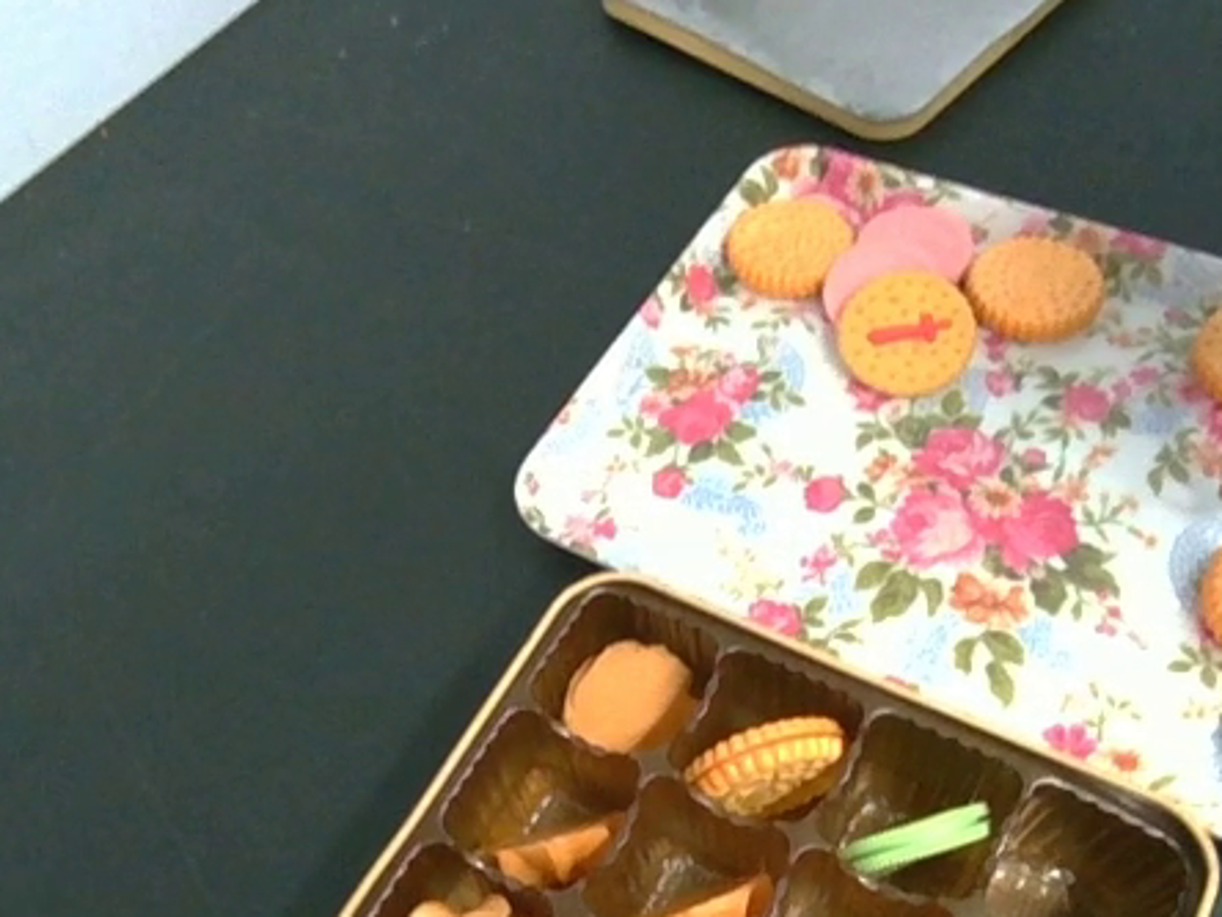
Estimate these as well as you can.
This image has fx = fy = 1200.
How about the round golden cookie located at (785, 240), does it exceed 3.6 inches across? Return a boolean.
False

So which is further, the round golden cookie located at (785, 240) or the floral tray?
The round golden cookie, by depth.

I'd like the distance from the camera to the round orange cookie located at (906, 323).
Looks like 16.6 inches.

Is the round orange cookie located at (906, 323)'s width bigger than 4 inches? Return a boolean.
False

